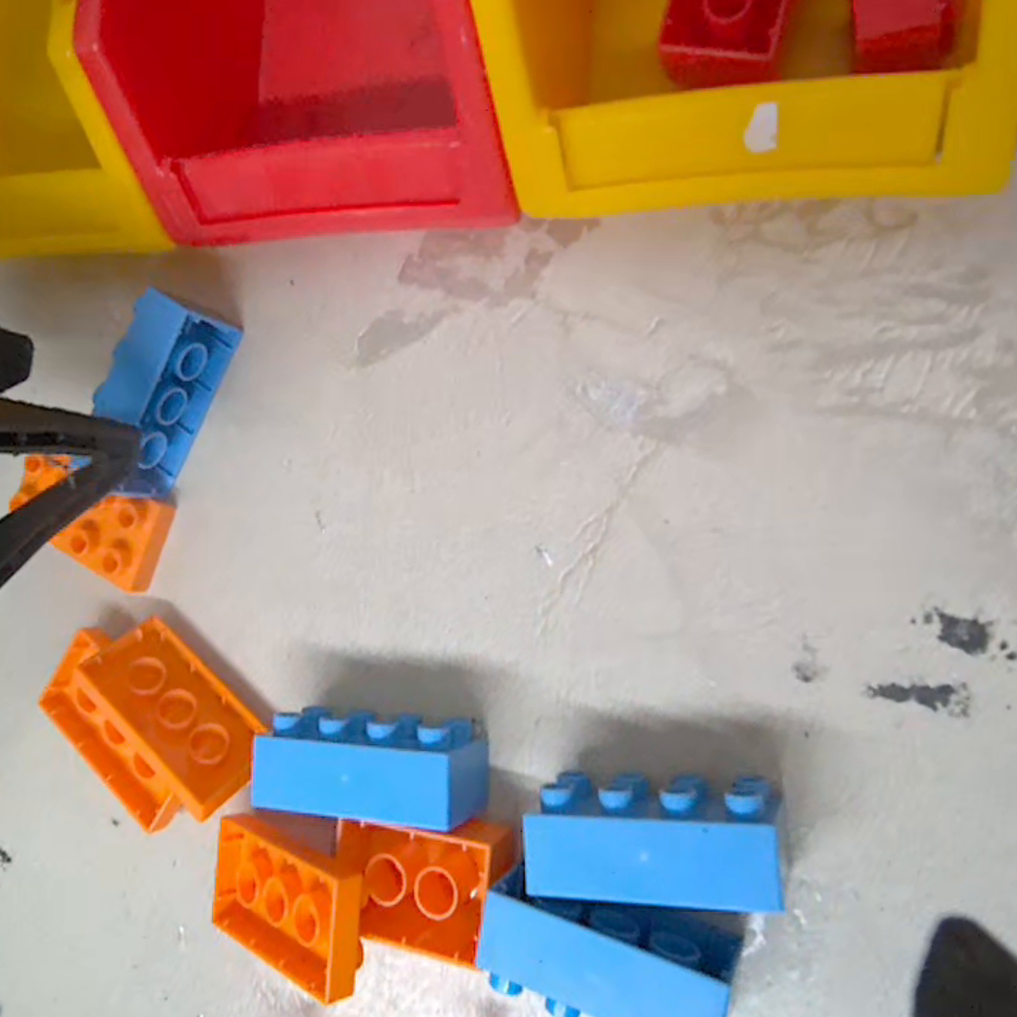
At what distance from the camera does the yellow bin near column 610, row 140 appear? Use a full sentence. Relative to the camera, the yellow bin near column 610, row 140 sits at a depth of 247 mm.
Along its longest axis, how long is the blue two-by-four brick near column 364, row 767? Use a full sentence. The maximum extent of the blue two-by-four brick near column 364, row 767 is roughly 68 mm.
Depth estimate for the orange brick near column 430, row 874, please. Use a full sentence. The orange brick near column 430, row 874 sits 272 mm from the camera.
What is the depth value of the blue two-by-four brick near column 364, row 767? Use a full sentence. From the viewpoint of this photo, the blue two-by-four brick near column 364, row 767 is 271 mm away.
